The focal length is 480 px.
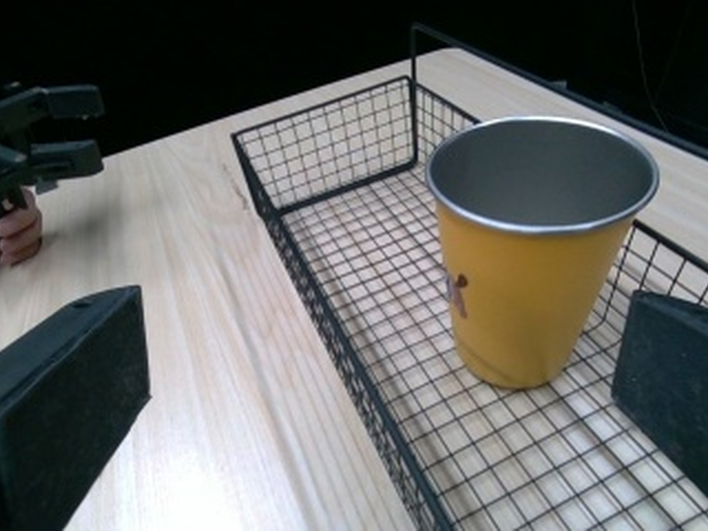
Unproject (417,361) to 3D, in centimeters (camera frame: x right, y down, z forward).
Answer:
(3.5, 5.4, 27.1)

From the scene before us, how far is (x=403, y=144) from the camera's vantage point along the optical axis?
1.491ft

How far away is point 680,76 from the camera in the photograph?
1.379 m

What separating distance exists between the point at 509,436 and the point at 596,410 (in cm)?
4.4

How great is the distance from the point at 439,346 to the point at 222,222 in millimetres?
215

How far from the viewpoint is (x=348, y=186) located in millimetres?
405

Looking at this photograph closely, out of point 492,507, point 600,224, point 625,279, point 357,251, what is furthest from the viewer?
point 357,251

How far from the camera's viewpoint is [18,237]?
37.9 cm

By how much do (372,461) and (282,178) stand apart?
276 mm

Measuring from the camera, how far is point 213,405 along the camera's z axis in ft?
0.873

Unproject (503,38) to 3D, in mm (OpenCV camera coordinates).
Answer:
(446, -681, 1459)

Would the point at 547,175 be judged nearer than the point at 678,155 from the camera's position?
Yes

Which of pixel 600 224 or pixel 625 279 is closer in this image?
pixel 600 224

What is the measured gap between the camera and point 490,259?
185 millimetres

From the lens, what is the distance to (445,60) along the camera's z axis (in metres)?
0.592

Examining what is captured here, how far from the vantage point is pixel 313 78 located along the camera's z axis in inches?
46.78

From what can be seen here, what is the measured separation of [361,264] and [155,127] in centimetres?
88.4

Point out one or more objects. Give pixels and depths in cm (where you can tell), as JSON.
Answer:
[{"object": "basket", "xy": [328, 288]}, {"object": "cup", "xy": [538, 255], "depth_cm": 17.4}]
